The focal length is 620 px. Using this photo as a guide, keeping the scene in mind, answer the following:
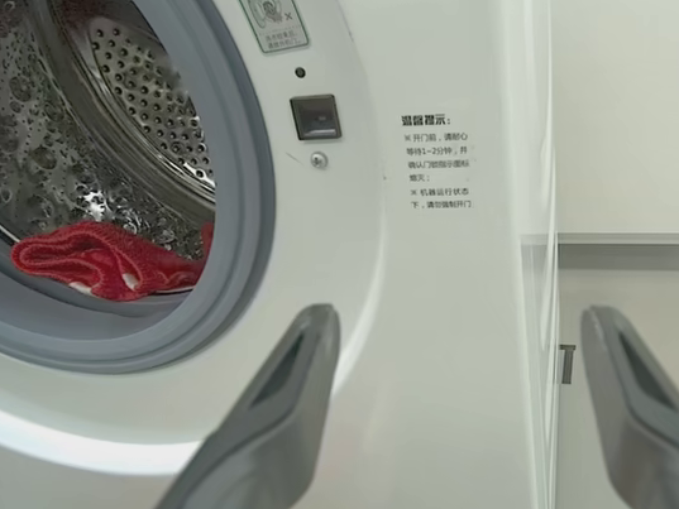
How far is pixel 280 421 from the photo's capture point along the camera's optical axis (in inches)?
3.14

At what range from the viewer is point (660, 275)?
895mm

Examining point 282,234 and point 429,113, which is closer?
point 429,113

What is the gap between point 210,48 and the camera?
0.946 ft

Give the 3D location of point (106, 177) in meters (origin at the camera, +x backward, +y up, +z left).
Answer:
(-0.727, 0.084, 0.251)

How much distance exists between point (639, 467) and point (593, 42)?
0.79 metres

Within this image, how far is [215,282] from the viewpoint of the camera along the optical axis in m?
0.36

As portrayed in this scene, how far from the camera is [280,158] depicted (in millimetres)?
312

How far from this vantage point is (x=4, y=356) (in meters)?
0.46

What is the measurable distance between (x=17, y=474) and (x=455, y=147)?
16.75 inches

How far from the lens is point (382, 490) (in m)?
0.39

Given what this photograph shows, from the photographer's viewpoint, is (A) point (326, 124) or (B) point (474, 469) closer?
(A) point (326, 124)

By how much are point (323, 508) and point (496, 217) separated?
0.25 m

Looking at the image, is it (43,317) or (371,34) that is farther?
(43,317)

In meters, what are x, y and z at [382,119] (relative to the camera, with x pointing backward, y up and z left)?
(-0.265, 0.057, -0.019)

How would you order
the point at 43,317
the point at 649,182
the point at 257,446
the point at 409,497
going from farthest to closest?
the point at 649,182
the point at 43,317
the point at 409,497
the point at 257,446

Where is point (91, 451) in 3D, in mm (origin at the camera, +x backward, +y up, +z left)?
(-468, -140, 174)

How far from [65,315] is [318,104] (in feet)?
0.88

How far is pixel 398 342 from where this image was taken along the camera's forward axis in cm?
32.7

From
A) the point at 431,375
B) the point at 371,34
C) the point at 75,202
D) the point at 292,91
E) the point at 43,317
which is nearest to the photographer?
the point at 371,34

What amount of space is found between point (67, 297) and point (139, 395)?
95mm

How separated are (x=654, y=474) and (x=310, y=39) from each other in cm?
24.2

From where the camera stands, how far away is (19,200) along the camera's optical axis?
0.62 meters
